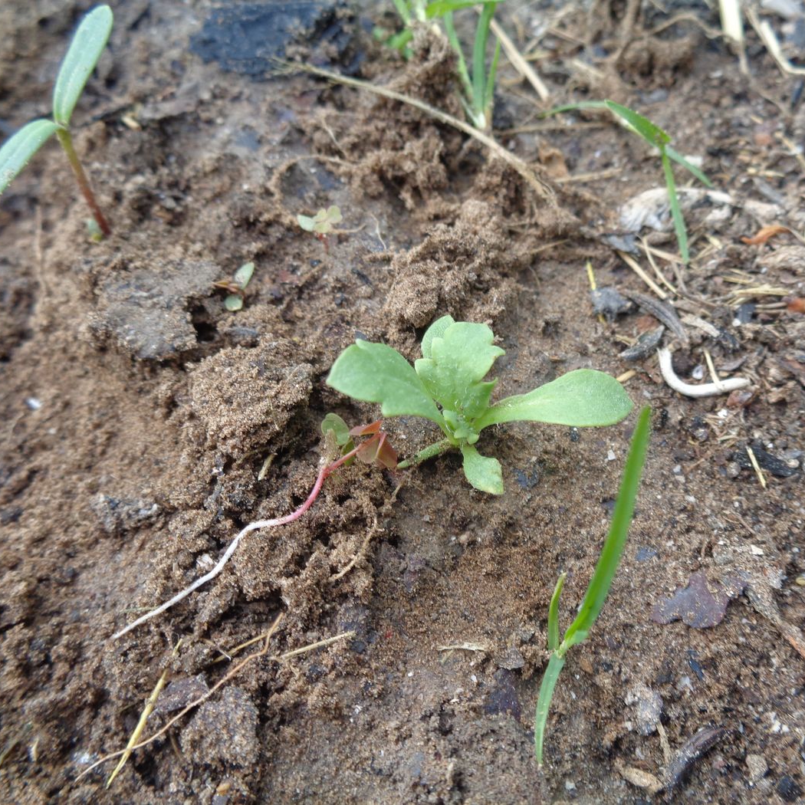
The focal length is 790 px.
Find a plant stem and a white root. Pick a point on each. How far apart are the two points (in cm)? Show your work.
Plant stem: pixel (240, 538), depth ≈ 12.4 cm
White root: pixel (699, 386), depth ≈ 14.0 cm
Difference in the image plane ≈ 8.0 cm
Depth difference = 14.0 - 12.4 = 1.6 cm
Total distance = sqrt(difference in the image plane^2 + depth difference^2) = sqrt(8.0^2 + 1.6^2) = 8.2 cm
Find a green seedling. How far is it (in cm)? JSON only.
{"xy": [595, 582], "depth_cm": 9.8}
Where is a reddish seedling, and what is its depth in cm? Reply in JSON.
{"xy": [344, 438], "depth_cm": 12.7}
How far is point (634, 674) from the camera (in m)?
0.117
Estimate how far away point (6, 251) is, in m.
0.176
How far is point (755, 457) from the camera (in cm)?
13.3
